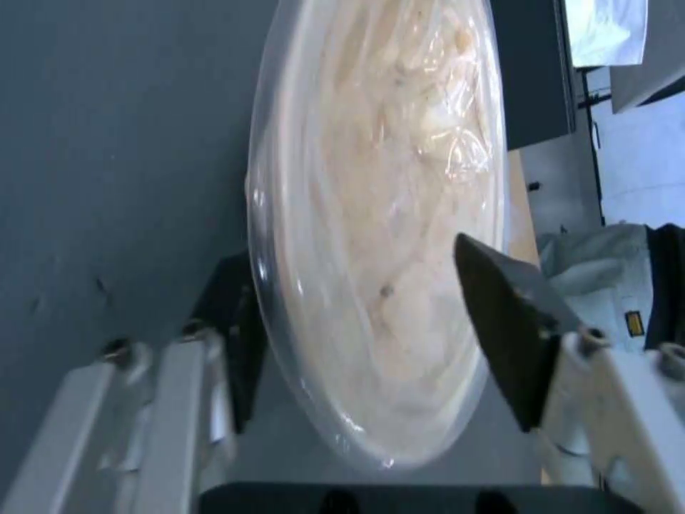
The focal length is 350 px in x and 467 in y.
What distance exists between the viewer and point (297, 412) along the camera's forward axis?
159mm

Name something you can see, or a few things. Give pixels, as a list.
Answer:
- bowl [377, 214]
